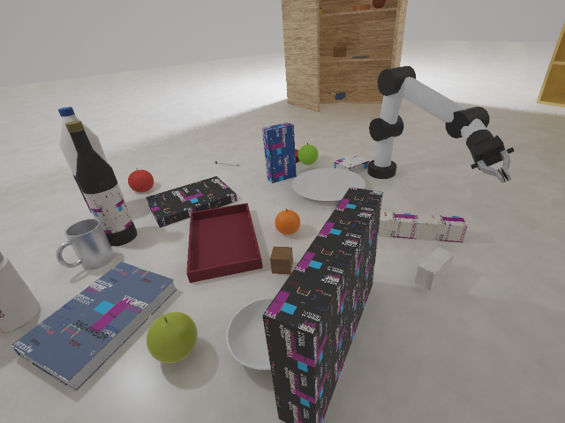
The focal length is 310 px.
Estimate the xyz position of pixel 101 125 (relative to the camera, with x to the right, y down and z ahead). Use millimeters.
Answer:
(-1060, -506, 1825)

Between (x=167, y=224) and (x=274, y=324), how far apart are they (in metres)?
0.62

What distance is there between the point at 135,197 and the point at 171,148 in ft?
1.49

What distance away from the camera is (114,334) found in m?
0.52

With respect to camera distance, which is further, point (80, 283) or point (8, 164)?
point (8, 164)

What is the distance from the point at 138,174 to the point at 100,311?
1.763 feet

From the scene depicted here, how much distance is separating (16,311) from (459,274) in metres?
0.84

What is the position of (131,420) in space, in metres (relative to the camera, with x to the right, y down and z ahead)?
(-0.207, 0.288, 0.427)

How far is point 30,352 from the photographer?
50.0 centimetres

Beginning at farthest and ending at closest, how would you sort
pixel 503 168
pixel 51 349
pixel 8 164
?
pixel 8 164 > pixel 503 168 > pixel 51 349

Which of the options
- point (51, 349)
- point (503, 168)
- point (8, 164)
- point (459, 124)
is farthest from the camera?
point (8, 164)

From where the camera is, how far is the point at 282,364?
1.109 feet

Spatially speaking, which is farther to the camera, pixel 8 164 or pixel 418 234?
pixel 8 164

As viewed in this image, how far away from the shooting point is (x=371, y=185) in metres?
0.96

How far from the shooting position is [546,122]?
1.33 metres

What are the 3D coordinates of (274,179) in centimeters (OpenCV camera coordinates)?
(-2.7, -10.5, 101.3)

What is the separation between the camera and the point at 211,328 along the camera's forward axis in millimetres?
548

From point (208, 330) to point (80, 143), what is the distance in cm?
48.2

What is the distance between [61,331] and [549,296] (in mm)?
857

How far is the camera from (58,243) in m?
0.81

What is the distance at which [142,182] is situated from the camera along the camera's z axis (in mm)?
989

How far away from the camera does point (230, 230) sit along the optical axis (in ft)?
2.62
